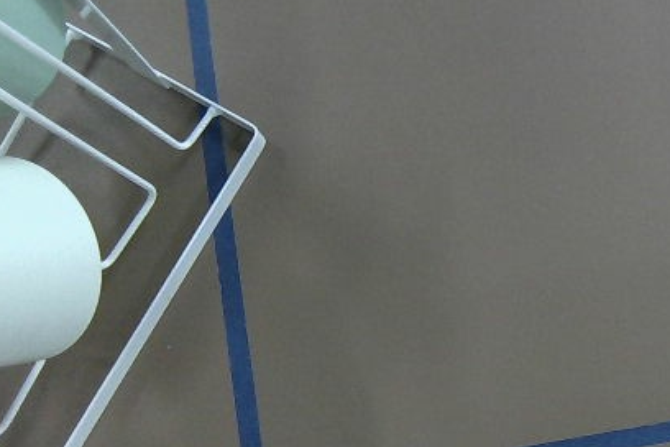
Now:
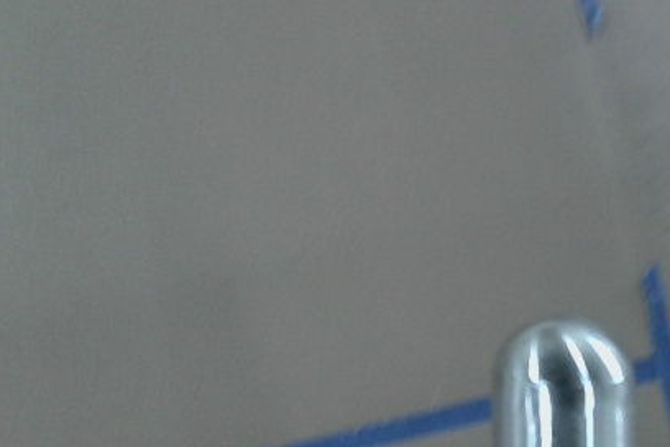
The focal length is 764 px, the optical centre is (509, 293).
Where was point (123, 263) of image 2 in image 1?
[604, 217]
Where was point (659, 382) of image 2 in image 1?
out of view
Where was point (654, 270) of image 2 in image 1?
out of view
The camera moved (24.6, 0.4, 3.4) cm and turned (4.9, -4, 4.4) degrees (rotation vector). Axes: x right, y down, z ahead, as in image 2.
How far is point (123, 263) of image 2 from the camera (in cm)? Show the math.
Same point in image 1: (604, 217)
Lens distortion: small
Corrected for the turn = (604, 217) rotated by (-4.9, 4, -4.4) degrees = (654, 273)
Shift in x = 654 - 123 = 531 px
Pixels from centre = 654 - 509 = 145 px
Depth = (focal length × move right - pixels from centre × move ahead) / shift = (764 × 24.6 - 145 × 3.4) / 531 = (18794.4 - 493) / 531 = 18301.4 / 531 = 34.5 cm
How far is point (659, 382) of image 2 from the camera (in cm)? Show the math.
Same point in image 1: out of view, so can't triangulate
Depth ≈ 32.7 cm
